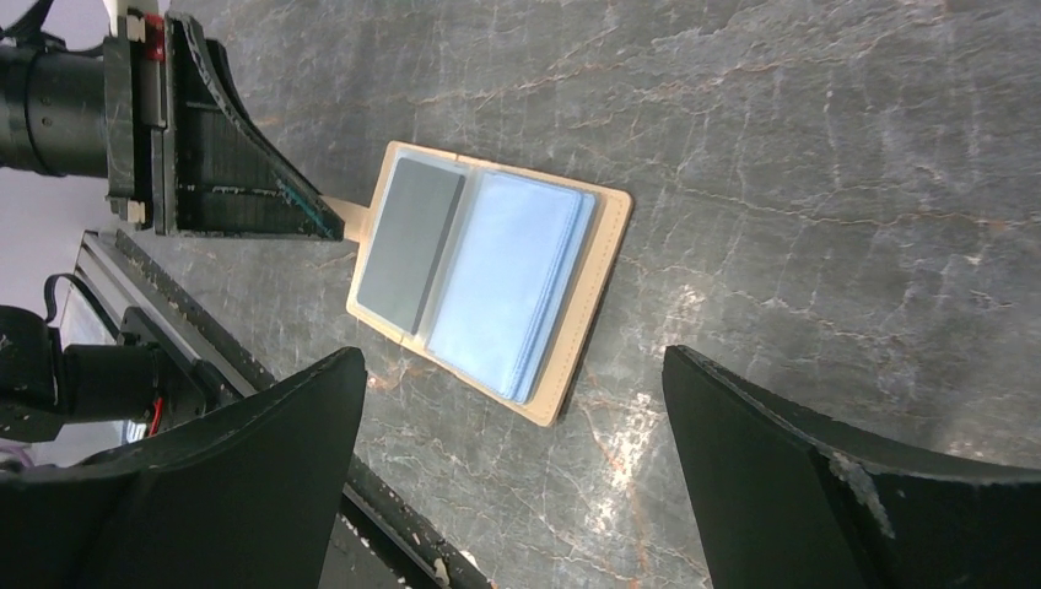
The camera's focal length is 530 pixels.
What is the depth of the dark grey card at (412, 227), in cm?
28.7
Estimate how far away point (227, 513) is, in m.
0.08
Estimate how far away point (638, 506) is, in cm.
20.3
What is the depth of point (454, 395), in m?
0.26
